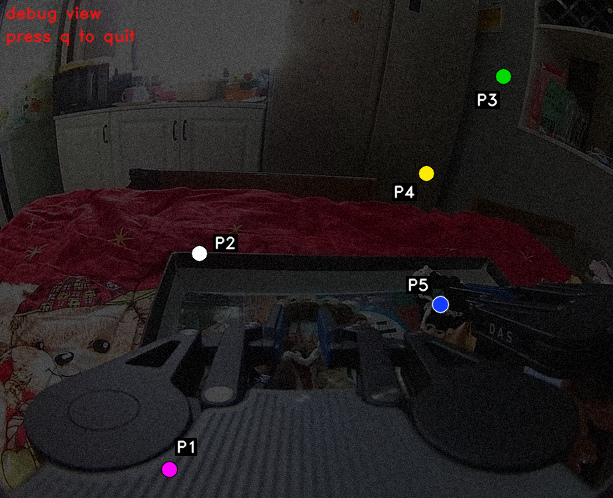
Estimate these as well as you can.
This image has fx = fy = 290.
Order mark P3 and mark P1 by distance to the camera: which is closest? mark P1
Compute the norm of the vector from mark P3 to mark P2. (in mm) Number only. 1466
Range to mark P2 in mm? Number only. 217
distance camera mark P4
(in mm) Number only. 1319
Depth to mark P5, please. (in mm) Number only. 197
